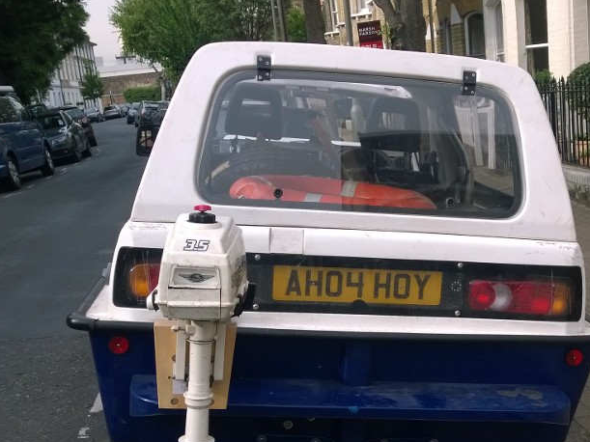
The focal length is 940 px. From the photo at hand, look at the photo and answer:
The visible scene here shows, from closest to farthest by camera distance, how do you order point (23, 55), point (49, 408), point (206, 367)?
1. point (206, 367)
2. point (49, 408)
3. point (23, 55)

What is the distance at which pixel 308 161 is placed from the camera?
3683 millimetres

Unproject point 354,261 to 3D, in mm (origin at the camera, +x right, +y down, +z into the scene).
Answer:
(206, 137, 3198)

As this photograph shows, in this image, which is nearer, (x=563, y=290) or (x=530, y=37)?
(x=563, y=290)

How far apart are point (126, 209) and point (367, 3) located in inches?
1010

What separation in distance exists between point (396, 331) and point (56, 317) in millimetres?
5104

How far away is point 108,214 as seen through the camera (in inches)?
548

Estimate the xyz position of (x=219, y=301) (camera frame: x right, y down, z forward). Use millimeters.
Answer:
(-216, 234, 2735)

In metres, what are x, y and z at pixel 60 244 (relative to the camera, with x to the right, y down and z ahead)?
(-2.79, 0.29, 11.50)

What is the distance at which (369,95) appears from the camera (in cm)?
369

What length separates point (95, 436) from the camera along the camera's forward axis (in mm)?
5027

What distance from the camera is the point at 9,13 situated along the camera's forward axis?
28799 mm

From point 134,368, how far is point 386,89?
4.72 feet

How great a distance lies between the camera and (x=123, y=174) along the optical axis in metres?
21.1

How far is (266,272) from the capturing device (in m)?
3.19

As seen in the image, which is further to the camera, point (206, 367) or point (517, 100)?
point (517, 100)

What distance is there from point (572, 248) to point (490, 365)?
53 cm

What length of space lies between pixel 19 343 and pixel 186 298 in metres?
4.67

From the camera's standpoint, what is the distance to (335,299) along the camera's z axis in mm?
3203

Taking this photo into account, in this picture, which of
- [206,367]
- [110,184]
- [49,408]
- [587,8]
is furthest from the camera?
[110,184]

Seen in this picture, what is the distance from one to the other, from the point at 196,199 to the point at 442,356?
1.04m

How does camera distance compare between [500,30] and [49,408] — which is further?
[500,30]

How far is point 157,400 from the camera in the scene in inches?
122
